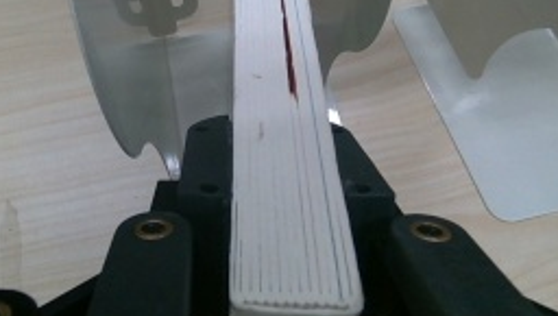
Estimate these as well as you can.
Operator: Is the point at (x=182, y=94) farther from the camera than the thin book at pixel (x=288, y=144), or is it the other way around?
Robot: point at (x=182, y=94)
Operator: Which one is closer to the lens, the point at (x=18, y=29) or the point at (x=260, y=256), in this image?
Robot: point at (x=260, y=256)
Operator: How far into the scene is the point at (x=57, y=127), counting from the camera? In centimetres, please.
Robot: 24.1
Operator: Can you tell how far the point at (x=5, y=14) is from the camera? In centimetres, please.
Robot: 27.1
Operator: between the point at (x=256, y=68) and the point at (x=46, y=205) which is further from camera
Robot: point at (x=46, y=205)
